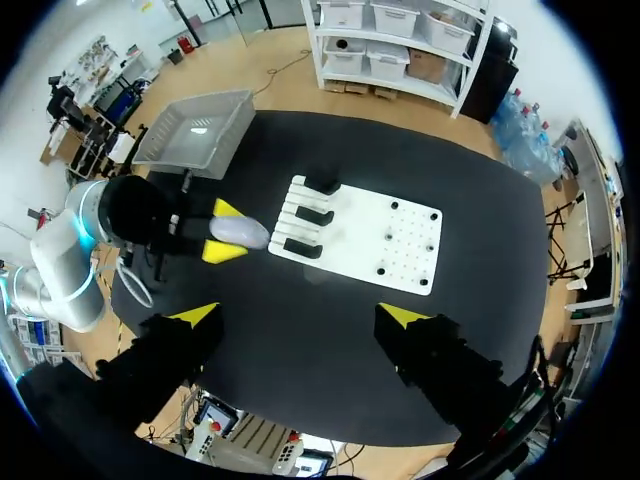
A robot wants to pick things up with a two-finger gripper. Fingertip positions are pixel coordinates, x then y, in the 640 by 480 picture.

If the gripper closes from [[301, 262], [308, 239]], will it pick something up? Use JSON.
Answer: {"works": true}

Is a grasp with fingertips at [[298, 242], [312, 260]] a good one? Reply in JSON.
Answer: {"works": false, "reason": "too_narrow"}

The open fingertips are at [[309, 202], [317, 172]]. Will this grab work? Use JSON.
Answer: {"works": true}

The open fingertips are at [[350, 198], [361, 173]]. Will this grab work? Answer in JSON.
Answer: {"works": false, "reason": "misses"}

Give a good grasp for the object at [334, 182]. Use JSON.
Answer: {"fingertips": [[318, 199], [327, 178]]}

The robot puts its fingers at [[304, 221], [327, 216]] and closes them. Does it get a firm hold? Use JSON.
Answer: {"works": false, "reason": "too_narrow"}

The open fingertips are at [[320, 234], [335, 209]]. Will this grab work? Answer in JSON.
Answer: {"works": true}

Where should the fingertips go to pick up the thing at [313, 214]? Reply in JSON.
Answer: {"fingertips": [[312, 229], [319, 208]]}

